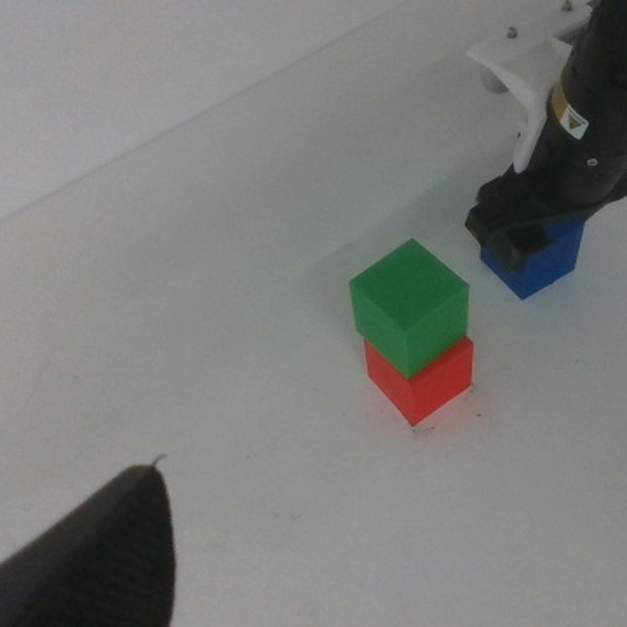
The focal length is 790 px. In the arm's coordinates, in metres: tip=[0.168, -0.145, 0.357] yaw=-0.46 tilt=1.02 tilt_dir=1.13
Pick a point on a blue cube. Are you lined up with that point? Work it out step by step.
Blue cube: at (539, 260)
Going straight down, the gripper lands: below the image
Offset right in the image ≈ 0.084 m
Offset up in the image ≈ 0.292 m
Image right, in the arm's axes = (cos(yaw), sin(yaw)) = (cos(-0.46), sin(-0.46)) = (0.896, -0.444)
Image up, in the arm's axes = (-sin(yaw), cos(yaw)) = (0.444, 0.896)
Move = offset right × image right + offset up × image up = 0.084 × (0.896, -0.444) + 0.292 × (0.444, 0.896) = (0.205, 0.224) m
Target = tip + move = (0.168, -0.145) + (0.205, 0.224) = (0.373, 0.079) m
Length of the move = √(0.205² + 0.224²) = 0.304 m
Lined up (within 0.02 m)? 0.304 ≥ 0.02, so no
